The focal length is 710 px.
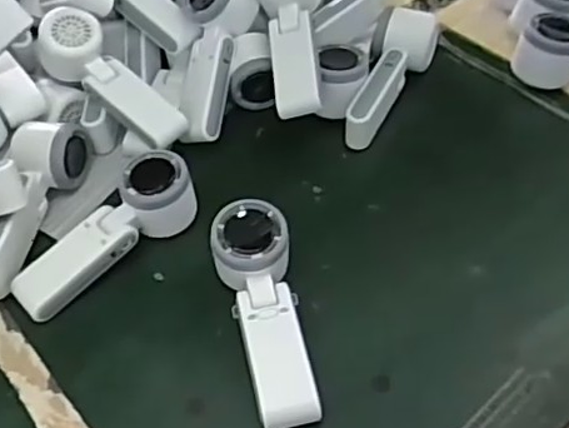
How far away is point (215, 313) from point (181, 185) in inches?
4.25

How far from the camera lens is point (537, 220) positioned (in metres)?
0.579

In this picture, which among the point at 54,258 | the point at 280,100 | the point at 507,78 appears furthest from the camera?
the point at 507,78

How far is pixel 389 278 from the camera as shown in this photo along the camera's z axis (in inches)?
22.12

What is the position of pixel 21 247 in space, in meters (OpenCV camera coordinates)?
(-0.218, 0.027, 0.579)

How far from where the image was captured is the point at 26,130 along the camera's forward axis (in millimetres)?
604

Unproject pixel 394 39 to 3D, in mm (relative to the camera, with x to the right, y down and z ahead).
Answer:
(106, -170, 687)

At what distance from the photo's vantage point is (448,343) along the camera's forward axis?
1.743 feet

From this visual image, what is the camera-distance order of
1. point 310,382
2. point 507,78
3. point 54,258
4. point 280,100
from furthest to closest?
point 507,78 > point 280,100 > point 54,258 > point 310,382

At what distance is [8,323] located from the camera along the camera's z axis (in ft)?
1.798

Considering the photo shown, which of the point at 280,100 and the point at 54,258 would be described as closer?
the point at 54,258

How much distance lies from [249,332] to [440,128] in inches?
11.14

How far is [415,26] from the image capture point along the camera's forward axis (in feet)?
2.233

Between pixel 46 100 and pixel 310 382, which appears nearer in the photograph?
pixel 310 382

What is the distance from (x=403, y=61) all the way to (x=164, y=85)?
0.759ft

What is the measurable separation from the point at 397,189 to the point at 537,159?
0.125 metres

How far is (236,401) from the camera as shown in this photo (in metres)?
0.503

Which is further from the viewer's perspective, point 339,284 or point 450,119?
point 450,119

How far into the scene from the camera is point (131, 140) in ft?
2.107

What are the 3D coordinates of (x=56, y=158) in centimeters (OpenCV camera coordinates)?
(-19.5, -4.8, 59.7)

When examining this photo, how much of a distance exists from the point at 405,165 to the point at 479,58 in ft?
0.614

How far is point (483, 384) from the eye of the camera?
1.671 ft

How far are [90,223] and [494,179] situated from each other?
13.41 inches
